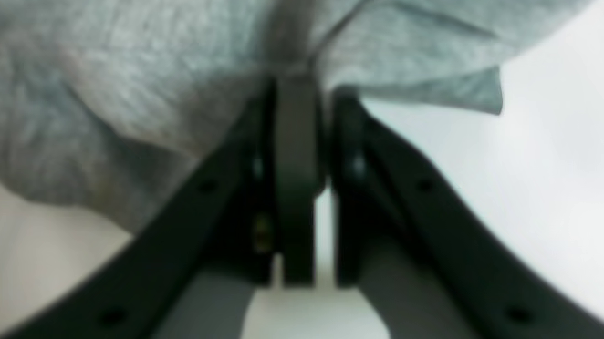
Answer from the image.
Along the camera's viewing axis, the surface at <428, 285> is 2.7 in out.
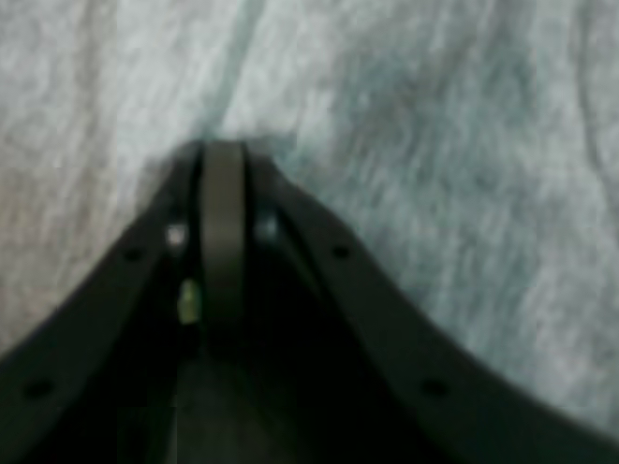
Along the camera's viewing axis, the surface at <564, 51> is 5.0 in out.
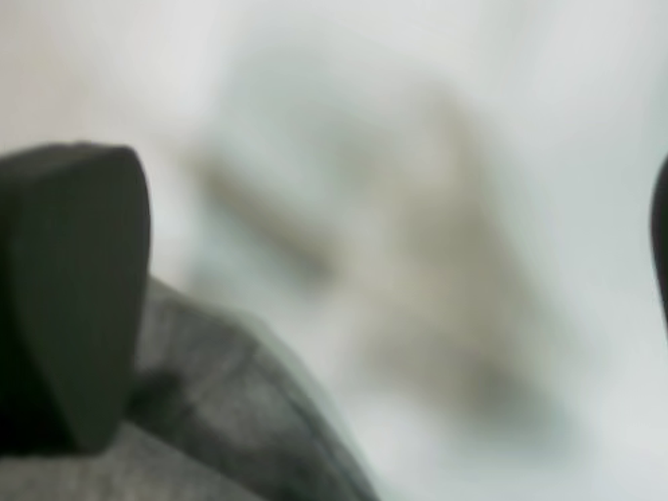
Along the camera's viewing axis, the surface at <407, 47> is 6.7 in out.
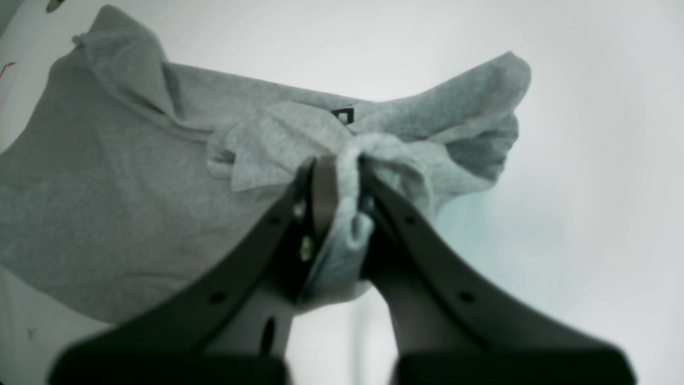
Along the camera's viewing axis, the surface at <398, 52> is 13.1 in out.
